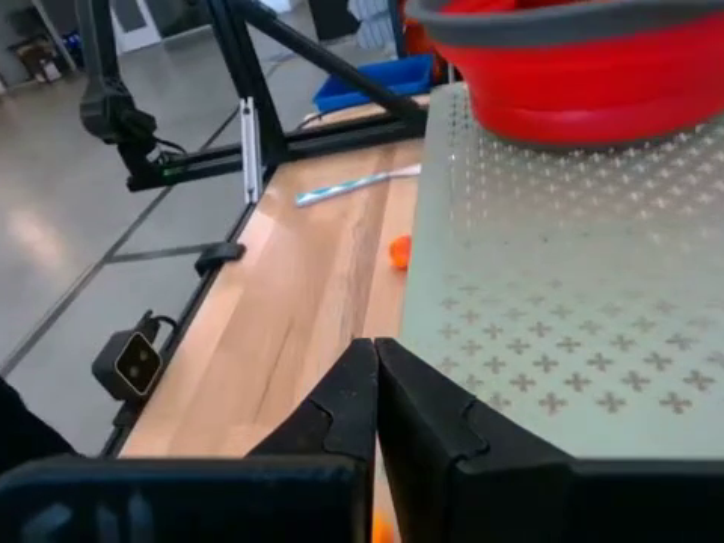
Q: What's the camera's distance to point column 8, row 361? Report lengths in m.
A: approx. 1.97 meters
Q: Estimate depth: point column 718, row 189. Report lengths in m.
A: approx. 0.21 meters
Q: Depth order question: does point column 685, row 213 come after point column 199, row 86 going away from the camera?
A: no
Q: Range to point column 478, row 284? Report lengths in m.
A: approx. 0.20 meters
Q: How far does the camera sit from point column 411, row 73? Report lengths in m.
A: approx. 2.36 meters
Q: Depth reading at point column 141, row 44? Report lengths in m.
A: approx. 5.34 meters
